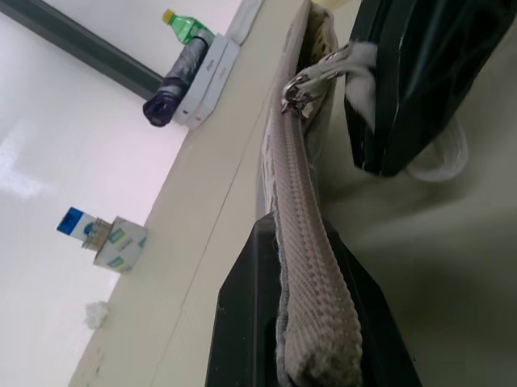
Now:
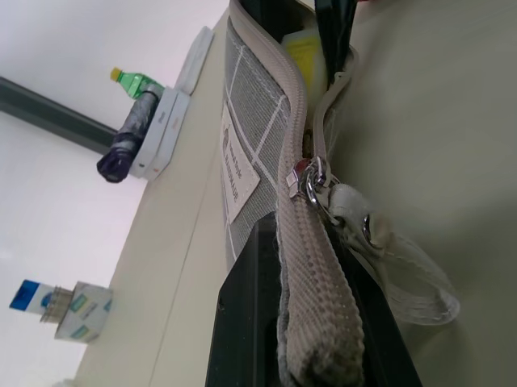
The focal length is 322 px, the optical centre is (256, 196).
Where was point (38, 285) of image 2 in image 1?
[82, 213]
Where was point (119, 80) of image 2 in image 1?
[170, 22]
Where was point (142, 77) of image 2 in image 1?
[194, 22]
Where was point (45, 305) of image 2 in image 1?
[87, 233]
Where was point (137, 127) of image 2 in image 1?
[185, 73]
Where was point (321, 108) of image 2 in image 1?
moved
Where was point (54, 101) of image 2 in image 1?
[106, 40]
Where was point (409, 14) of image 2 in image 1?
out of view
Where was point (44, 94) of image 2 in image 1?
[97, 32]
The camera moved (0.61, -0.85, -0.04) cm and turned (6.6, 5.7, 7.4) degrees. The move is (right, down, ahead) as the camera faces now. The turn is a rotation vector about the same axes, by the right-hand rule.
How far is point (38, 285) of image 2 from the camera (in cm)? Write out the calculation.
Same point in image 1: (82, 213)
Lens distortion: small
With the camera's turn undone = (82, 213) rotated by (-6.6, -5.7, -7.4) degrees = (41, 279)
Shift in y = 279 − 285 = -6 px, too small to triangulate
Depth by eye ≈ 49.1 cm
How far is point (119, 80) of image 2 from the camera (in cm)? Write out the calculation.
Same point in image 1: (170, 22)
Lens distortion: small
With the camera's turn undone = (170, 22) rotated by (-6.6, -5.7, -7.4) degrees = (121, 76)
Shift in y = 76 − 80 = -4 px, too small to triangulate
Depth by eye ≈ 66.9 cm
